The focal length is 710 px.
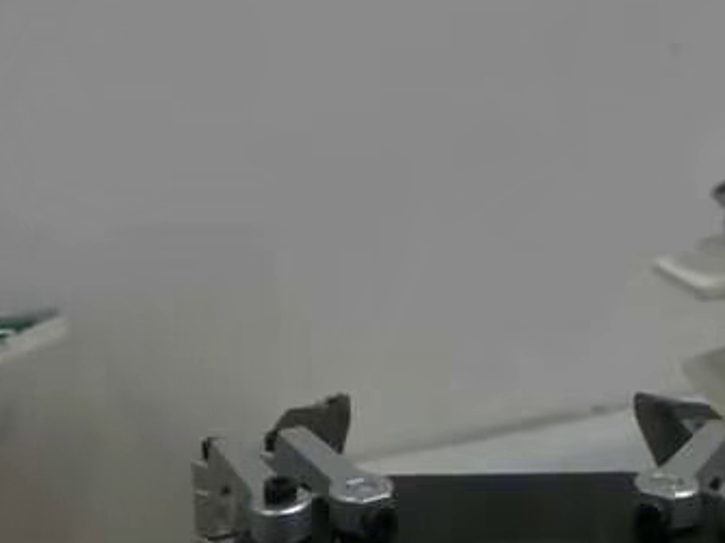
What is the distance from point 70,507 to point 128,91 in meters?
0.43

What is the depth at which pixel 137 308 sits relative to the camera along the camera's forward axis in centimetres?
74.3

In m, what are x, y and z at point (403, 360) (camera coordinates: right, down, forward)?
(0.043, 0.086, 0.701)

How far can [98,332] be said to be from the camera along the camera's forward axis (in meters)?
0.76

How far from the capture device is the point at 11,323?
0.60 meters

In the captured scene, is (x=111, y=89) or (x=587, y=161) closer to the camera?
(x=587, y=161)

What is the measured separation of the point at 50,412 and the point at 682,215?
2.165 feet

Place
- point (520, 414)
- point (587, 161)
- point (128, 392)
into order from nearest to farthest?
point (587, 161)
point (520, 414)
point (128, 392)

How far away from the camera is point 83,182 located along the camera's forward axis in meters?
0.73

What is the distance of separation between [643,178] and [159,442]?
21.55 inches

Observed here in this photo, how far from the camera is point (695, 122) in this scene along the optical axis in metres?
0.61

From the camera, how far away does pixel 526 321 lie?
673mm

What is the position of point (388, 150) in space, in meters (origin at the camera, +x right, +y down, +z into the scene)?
(0.026, -0.114, 0.670)

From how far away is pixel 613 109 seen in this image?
24.57 inches

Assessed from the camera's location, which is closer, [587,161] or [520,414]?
[587,161]

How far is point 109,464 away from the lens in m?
0.78

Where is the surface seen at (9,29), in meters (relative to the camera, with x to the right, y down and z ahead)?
(-0.337, -0.235, 0.723)

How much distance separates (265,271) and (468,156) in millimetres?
227

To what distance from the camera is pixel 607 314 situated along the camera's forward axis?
2.156ft

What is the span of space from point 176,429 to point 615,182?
1.639ft

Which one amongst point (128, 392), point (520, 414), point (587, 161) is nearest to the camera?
point (587, 161)

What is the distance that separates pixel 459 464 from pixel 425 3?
1.384 feet

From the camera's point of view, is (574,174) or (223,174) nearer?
(574,174)
